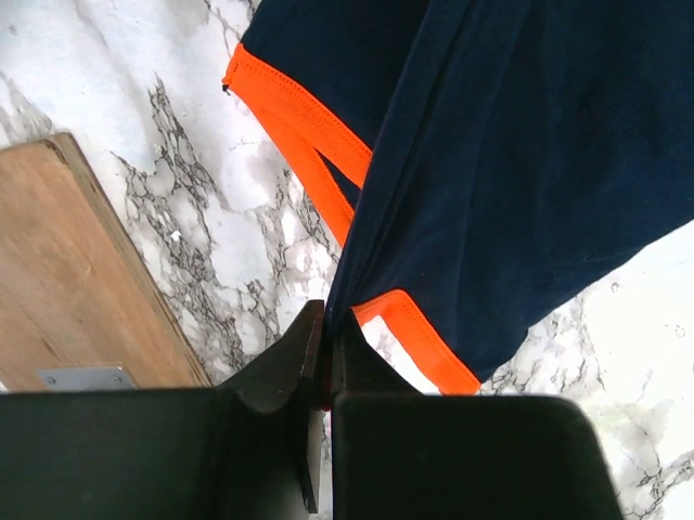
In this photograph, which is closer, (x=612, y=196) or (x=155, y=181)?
(x=612, y=196)

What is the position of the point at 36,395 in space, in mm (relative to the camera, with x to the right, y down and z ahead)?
(-25, 11, 34)

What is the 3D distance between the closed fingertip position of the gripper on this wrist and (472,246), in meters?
0.082

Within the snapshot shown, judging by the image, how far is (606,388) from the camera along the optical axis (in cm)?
24.9

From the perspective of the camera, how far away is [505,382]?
265 mm

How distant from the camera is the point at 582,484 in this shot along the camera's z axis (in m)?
0.029

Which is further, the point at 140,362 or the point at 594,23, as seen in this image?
the point at 140,362

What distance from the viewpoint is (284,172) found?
22.3cm

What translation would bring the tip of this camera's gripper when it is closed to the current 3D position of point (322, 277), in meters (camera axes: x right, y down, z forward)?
(-0.010, -0.011, 0.106)

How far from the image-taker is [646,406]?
0.819 ft

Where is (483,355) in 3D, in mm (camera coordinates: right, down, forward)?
(71, 48, 225)

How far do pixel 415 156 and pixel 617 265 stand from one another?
115 millimetres

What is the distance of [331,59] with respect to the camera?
7.00 inches

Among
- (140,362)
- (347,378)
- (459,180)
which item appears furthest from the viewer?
(140,362)

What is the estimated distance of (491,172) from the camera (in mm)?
181

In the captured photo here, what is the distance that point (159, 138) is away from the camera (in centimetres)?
22.9

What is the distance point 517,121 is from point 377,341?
15.4cm

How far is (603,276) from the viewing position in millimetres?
206

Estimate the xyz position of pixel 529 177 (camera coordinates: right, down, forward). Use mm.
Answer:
(78, -38, 183)

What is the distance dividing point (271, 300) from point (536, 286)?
0.517ft

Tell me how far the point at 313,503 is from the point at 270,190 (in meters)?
0.175

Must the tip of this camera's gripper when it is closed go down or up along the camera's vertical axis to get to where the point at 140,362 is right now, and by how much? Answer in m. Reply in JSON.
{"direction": "down", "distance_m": 0.056}

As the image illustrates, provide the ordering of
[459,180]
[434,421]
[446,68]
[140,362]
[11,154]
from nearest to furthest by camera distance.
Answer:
[434,421], [446,68], [459,180], [11,154], [140,362]

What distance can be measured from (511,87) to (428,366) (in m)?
0.133

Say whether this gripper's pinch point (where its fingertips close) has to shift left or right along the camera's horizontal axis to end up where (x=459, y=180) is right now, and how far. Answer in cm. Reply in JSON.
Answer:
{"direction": "right", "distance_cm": 5.1}

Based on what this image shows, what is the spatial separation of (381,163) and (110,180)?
0.188 metres

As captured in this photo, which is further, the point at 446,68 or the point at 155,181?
the point at 155,181
